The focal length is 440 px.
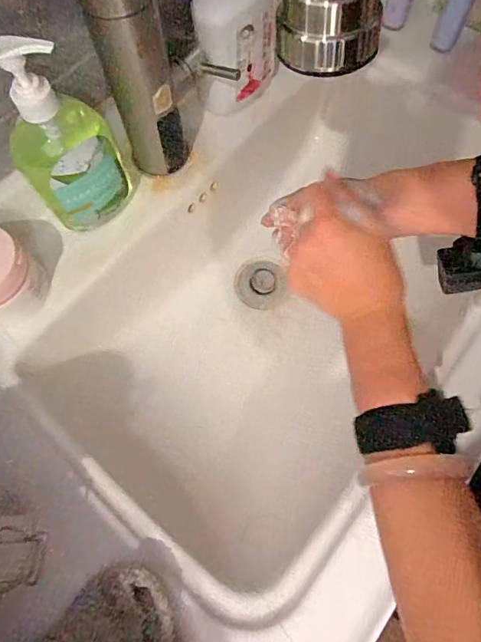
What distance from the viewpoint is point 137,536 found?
1.155ft

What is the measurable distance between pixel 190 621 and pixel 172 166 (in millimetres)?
400

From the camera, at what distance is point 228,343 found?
54.2 cm

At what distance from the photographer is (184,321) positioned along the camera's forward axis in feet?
1.768

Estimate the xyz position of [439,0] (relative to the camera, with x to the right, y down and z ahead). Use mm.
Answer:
(266, -428, 553)

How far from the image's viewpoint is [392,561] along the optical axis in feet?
0.818

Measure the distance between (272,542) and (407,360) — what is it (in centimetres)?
21.0

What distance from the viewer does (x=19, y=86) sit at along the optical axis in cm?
31.2

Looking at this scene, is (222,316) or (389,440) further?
(222,316)

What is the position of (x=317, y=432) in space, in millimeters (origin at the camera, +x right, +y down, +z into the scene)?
(83, 119, 491)

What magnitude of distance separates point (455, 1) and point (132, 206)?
40.8 centimetres

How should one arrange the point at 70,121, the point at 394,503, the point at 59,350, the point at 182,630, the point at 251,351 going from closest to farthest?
1. the point at 394,503
2. the point at 182,630
3. the point at 70,121
4. the point at 59,350
5. the point at 251,351

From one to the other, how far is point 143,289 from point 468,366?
1.152ft

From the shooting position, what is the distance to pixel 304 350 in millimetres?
547

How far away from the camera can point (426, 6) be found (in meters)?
0.562

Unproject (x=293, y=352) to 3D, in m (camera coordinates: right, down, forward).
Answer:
(0.065, 0.037, 0.545)

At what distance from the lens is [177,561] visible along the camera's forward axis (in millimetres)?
350

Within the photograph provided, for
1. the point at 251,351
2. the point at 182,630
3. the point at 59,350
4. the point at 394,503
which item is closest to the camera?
the point at 394,503

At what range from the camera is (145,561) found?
0.347 metres

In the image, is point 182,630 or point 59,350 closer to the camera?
point 182,630

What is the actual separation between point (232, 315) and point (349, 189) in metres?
0.258

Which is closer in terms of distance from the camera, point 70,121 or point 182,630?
point 182,630

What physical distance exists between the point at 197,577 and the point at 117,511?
78 millimetres
